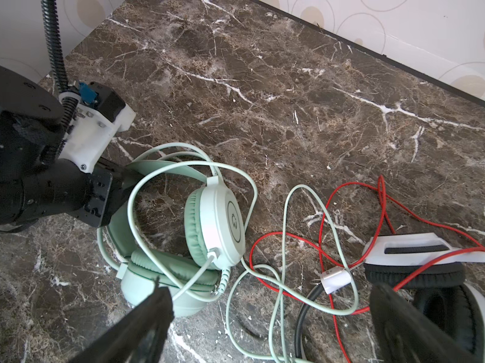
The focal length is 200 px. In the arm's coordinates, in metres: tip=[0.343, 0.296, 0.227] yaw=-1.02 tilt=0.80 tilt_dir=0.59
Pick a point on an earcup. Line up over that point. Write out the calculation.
Earcup: pixel (446, 275)
Going straight down, the gripper lands at: (276, 267)
Error right in the image ≈ 0.169 m
Error up in the image ≈ -0.003 m
Image right, in the arm's axes = (cos(yaw), sin(yaw)) = (cos(-1.02), sin(-1.02)) = (0.523, -0.852)
Image up, in the arm's axes = (-sin(yaw), cos(yaw)) = (0.852, 0.523)
Move = error right × image right + error up × image up = 0.169 × (0.523, -0.852) + (-0.003) × (0.852, 0.523) = (0.086, -0.146) m
New position = tip + move = (0.343, 0.296) + (0.086, -0.146) = (0.429, 0.150) m
Distance to move = √(0.086² + (-0.146)²) = 0.169 m
Lined up to begin with (within 0.02 m)? 0.169 ≥ 0.02, so no
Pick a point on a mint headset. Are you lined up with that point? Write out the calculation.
Mint headset: pixel (215, 228)
Going straight down, the gripper lands at: (276, 267)
Error right in the image ≈ -0.060 m
Error up in the image ≈ 0.040 m
Image right, in the arm's axes = (cos(yaw), sin(yaw)) = (cos(-1.02), sin(-1.02)) = (0.523, -0.852)
Image up, in the arm's axes = (-sin(yaw), cos(yaw)) = (0.852, 0.523)
Move = error right × image right + error up × image up = -0.060 × (0.523, -0.852) + 0.040 × (0.852, 0.523) = (0.003, 0.072) m
New position = tip + move = (0.343, 0.296) + (0.003, 0.072) = (0.346, 0.368) m
Distance to move = √(0.003² + 0.072²) = 0.072 m
Lined up (within 0.02 m)? 0.072 ≥ 0.02, so no
